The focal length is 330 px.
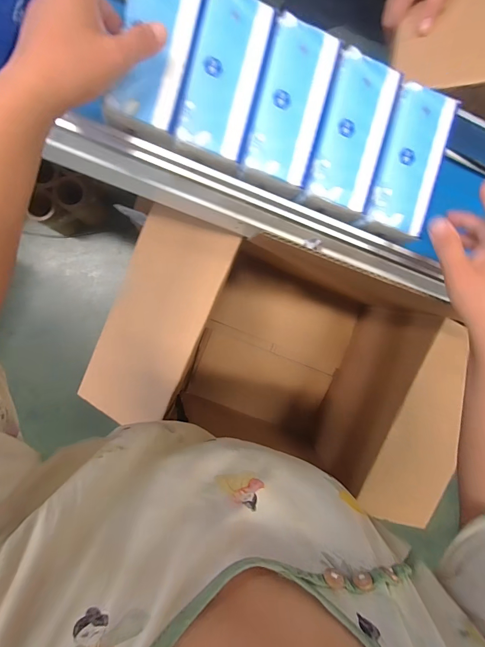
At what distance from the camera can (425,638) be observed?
0.185 meters

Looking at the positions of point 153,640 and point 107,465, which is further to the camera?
point 107,465

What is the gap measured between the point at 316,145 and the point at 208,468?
1.004 ft

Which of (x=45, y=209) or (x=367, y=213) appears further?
(x=45, y=209)

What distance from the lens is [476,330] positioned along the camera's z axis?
0.932 feet

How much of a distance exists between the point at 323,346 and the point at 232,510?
2.038 feet

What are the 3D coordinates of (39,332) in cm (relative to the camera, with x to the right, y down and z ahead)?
(-69.9, 3.0, 113.5)

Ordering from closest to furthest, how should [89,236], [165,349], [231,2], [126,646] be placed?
[126,646] → [231,2] → [165,349] → [89,236]

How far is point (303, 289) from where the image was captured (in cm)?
77.1

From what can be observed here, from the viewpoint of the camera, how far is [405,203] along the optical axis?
329mm

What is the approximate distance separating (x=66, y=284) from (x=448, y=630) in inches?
49.30

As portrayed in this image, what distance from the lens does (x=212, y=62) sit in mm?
289

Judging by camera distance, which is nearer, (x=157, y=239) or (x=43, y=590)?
(x=43, y=590)

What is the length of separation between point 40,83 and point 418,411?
61.6cm

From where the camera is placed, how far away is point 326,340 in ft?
2.635

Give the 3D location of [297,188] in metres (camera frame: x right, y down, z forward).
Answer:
(0.052, -0.129, 0.317)

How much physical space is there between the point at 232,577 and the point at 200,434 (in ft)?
0.693

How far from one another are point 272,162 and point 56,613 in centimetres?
33.4

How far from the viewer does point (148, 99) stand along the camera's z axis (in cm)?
28.5

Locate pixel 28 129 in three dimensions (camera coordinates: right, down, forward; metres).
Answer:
(-0.146, -0.132, 0.227)

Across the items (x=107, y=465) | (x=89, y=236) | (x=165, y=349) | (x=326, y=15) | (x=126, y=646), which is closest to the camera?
(x=126, y=646)

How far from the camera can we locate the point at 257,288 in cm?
77.2

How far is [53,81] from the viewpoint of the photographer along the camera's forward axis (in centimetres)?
22.1
